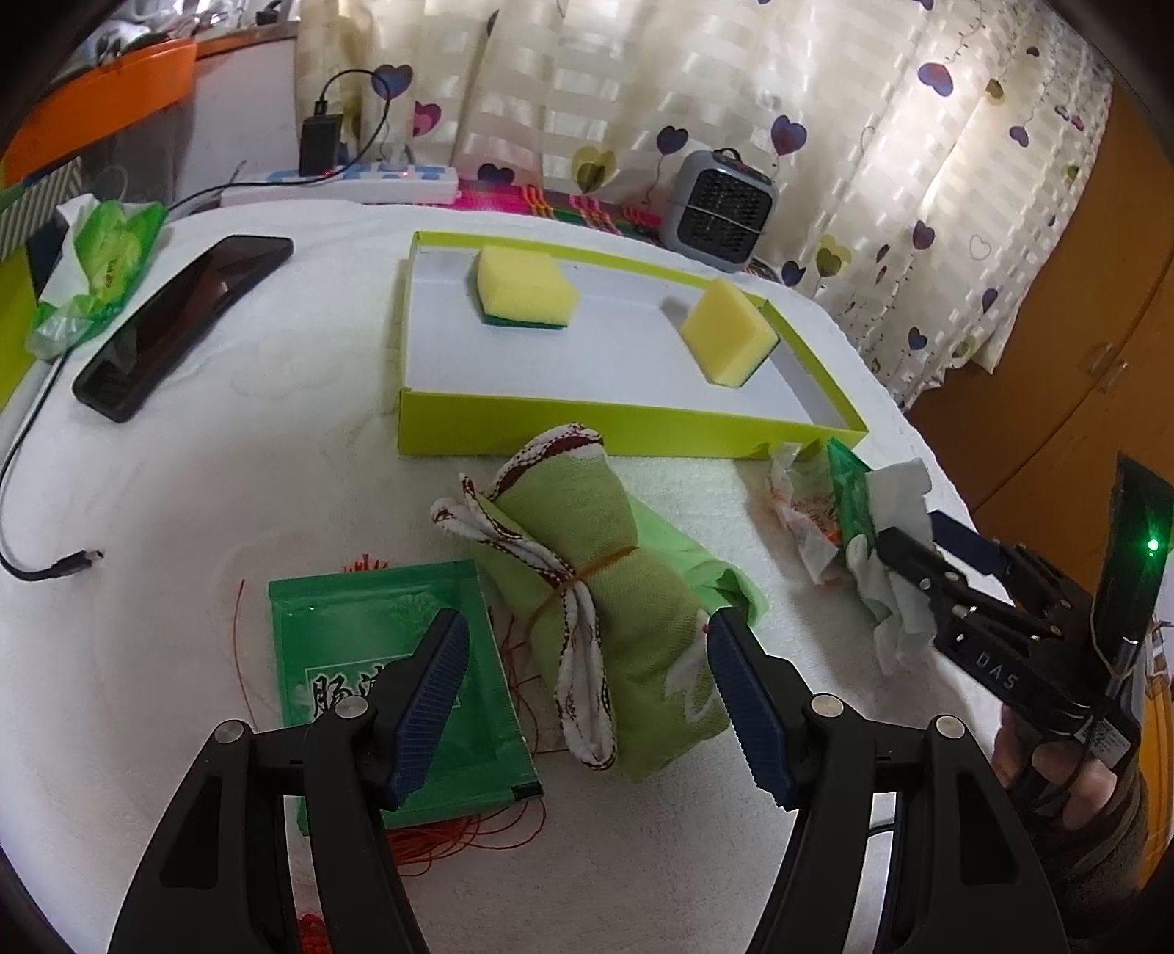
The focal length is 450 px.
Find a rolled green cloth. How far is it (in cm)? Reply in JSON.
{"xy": [610, 587], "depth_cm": 12.6}
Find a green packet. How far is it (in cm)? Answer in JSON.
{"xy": [355, 631], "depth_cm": 12.0}
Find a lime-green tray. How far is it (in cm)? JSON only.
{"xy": [632, 433], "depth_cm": 19.6}
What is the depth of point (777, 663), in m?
0.088
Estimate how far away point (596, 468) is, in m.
0.139
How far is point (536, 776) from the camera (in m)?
0.117
